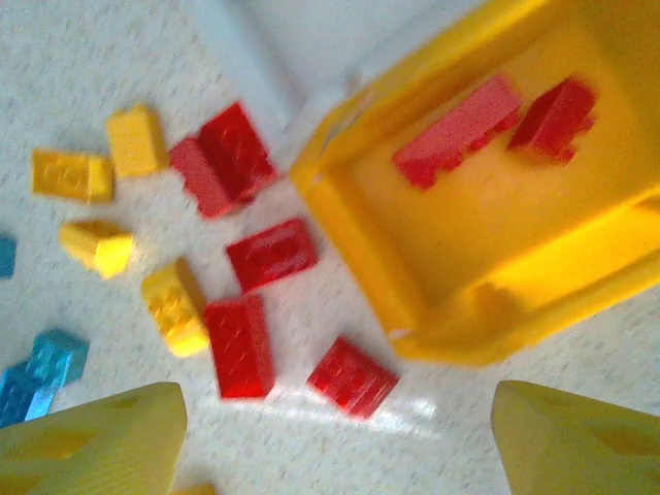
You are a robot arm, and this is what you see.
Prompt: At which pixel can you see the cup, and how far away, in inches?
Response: I'd need a view that shows the cup, and this one doesn't.

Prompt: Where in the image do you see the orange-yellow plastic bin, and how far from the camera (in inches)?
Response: (x=351, y=248), 8.1 in

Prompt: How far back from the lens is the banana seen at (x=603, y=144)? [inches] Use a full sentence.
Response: No banana in view, so I can't say.

